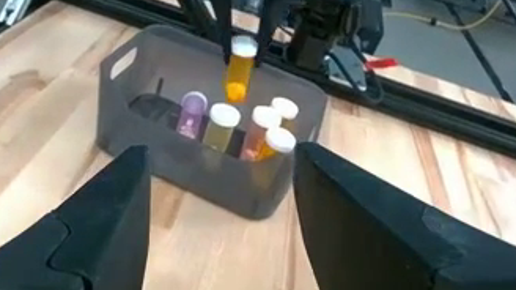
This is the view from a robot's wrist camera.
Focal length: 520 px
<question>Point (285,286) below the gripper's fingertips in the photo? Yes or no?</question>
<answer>yes</answer>
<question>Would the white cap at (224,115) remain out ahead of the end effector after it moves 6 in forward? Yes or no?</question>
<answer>yes</answer>
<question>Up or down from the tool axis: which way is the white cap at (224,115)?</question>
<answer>down</answer>
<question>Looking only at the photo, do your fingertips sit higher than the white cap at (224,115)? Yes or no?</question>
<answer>no</answer>
